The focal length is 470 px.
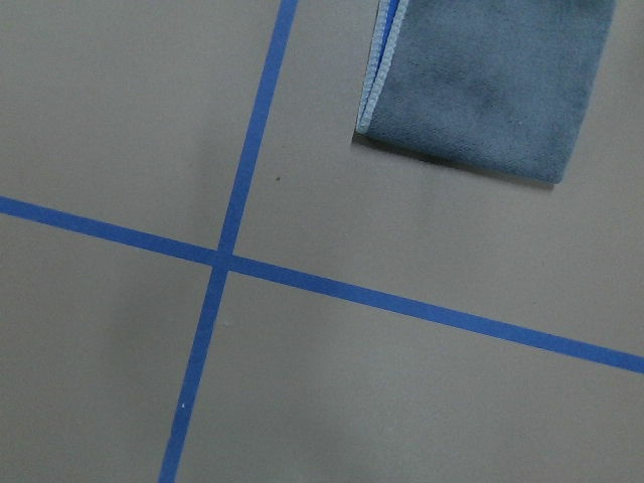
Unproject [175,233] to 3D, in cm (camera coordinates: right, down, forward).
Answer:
(-9.0, -0.4, 28.5)

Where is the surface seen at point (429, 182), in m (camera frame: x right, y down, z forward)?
(0.064, -0.035, 0.283)

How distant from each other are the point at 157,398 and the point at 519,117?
275 millimetres

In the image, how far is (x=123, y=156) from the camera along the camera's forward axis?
284 millimetres

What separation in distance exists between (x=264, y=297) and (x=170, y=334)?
0.203ft

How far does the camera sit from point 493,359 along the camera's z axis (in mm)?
284

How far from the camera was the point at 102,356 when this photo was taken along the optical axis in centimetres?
28.6

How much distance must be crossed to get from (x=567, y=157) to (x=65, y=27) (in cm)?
31.0

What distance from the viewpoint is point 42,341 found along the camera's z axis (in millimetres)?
286

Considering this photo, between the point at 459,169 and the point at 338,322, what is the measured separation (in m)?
0.119

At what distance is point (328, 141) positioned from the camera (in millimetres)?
283

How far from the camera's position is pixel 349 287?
0.284 meters

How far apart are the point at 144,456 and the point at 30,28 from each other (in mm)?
272

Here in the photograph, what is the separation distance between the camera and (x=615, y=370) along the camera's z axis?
0.930 feet

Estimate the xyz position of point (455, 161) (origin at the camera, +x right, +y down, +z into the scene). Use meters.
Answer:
(0.080, -0.048, 0.283)

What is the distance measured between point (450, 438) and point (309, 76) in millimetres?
237

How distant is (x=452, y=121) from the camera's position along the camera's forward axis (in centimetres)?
27.0

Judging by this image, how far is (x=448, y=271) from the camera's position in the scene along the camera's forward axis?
11.16 inches
